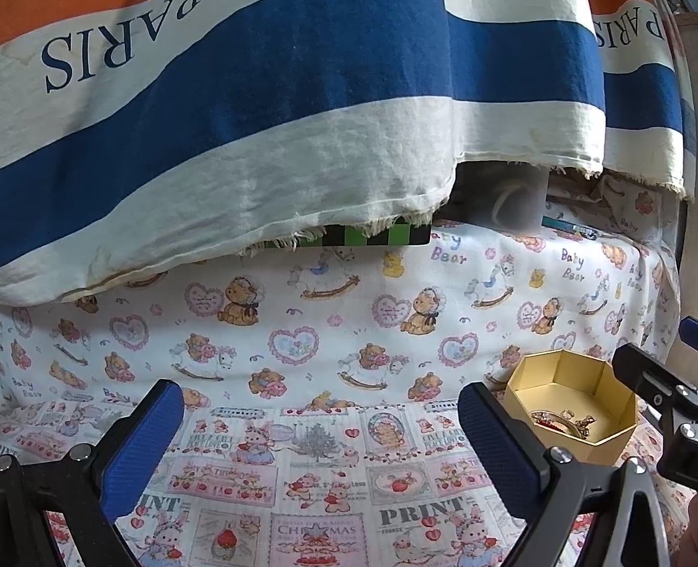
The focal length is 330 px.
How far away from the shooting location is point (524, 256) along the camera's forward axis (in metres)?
0.23

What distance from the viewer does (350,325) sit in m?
0.23

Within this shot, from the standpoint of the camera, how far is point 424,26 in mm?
103

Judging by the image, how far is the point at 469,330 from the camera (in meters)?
0.24

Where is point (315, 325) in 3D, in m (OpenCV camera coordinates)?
(-0.023, 0.029, 0.226)

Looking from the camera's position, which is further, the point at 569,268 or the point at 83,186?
the point at 569,268

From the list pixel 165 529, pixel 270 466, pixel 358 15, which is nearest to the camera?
pixel 358 15

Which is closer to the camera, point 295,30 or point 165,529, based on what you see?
point 295,30

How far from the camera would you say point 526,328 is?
0.843 feet

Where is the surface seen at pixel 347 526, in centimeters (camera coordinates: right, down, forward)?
(0.3, 13.8, 14.8)

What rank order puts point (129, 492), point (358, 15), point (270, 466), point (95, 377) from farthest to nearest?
point (95, 377)
point (270, 466)
point (358, 15)
point (129, 492)

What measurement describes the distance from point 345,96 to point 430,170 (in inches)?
1.79

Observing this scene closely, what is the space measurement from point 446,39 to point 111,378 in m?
0.34

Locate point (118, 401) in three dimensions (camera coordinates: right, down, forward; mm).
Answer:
(-205, 107, 224)

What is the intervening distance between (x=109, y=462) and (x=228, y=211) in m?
0.10

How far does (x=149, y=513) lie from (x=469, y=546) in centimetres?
18.7

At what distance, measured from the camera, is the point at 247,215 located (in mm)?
126

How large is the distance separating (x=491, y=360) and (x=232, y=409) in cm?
22.4

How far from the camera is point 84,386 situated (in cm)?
21.6

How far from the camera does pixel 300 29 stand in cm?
9.7

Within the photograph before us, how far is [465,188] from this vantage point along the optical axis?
0.867ft

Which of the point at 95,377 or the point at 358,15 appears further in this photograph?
the point at 95,377

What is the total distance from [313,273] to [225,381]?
111 millimetres
